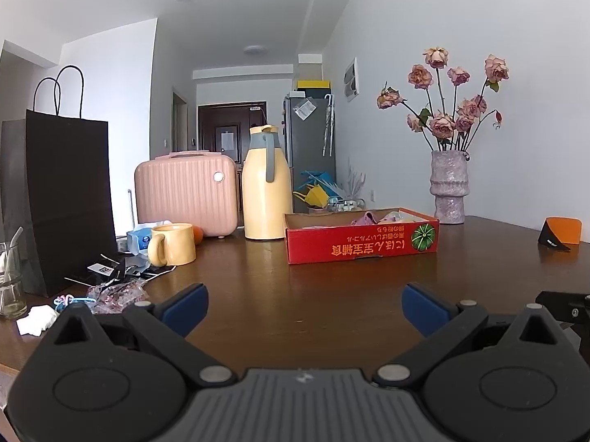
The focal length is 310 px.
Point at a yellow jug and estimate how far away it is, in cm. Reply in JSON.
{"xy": [266, 189], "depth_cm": 80.4}
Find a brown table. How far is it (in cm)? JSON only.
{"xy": [308, 283], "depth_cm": 48.8}
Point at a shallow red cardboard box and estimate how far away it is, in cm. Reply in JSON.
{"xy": [361, 241], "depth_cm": 59.7}
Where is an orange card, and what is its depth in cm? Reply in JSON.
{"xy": [561, 235], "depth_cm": 56.2}
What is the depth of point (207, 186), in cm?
82.0
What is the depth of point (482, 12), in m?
0.828
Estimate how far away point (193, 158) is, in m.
0.804
